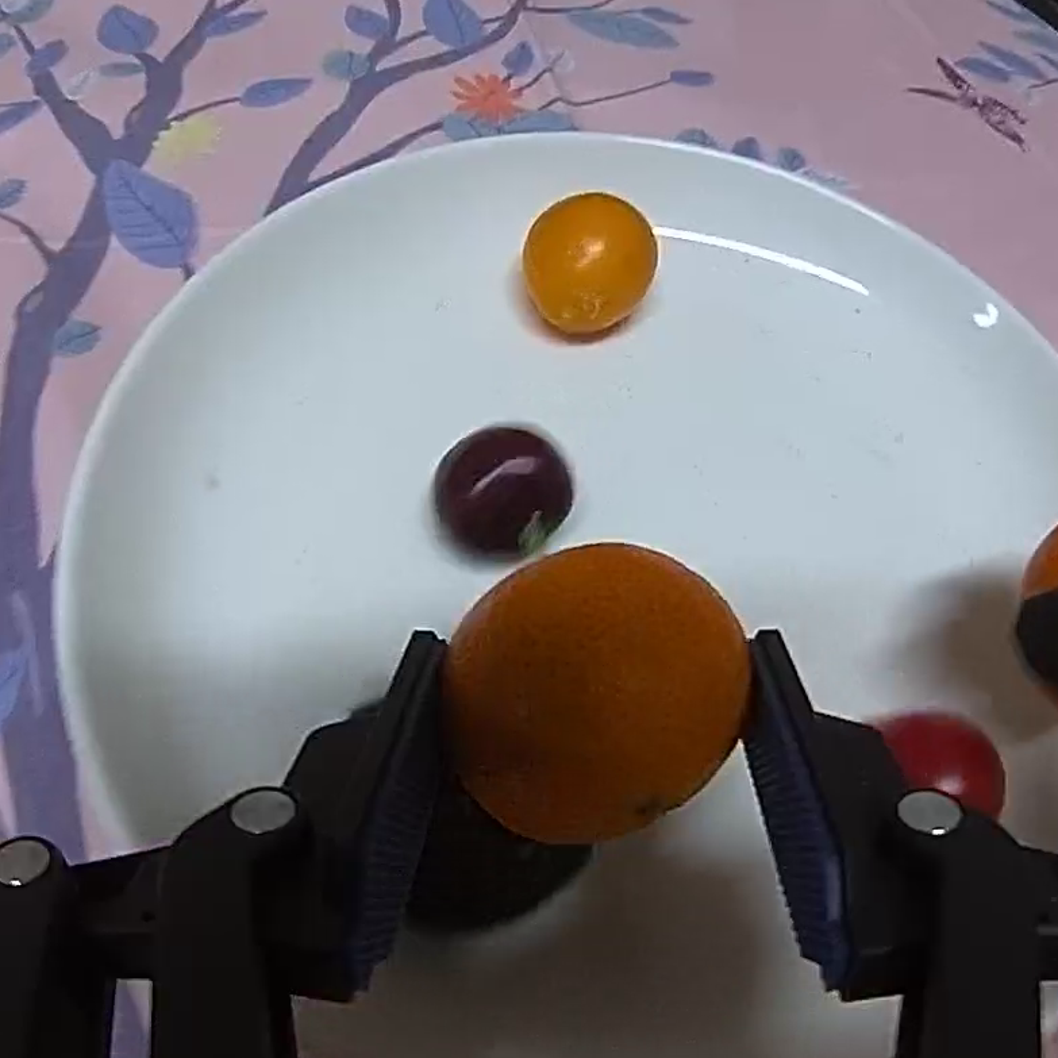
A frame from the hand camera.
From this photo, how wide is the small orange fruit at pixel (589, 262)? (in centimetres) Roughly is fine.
4 centimetres

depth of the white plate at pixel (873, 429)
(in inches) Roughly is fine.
9 inches

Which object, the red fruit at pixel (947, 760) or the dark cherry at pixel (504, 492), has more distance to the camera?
the dark cherry

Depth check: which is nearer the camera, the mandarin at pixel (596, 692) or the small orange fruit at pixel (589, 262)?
the mandarin

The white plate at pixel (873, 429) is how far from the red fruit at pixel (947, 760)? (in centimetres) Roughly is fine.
11 centimetres

